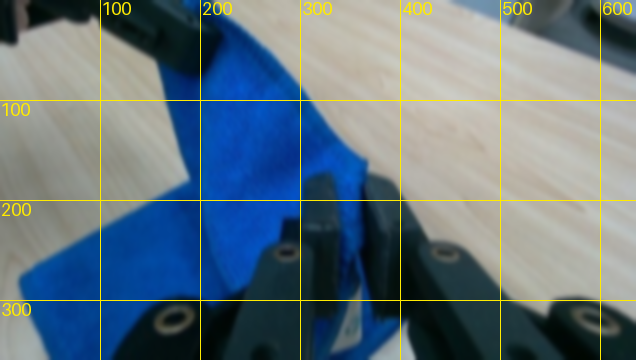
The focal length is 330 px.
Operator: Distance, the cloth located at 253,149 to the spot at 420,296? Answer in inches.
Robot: 3.0 in
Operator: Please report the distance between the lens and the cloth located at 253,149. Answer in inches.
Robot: 4.6 in
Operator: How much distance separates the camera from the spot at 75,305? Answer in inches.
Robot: 6.7 in
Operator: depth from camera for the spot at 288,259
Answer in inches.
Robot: 2.5 in
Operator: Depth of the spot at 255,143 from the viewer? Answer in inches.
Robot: 4.7 in
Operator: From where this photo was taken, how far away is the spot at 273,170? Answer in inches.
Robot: 4.3 in
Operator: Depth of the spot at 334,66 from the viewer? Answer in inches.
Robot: 12.2 in
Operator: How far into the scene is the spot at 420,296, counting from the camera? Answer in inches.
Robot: 2.6 in
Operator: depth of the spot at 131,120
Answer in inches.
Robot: 10.4 in
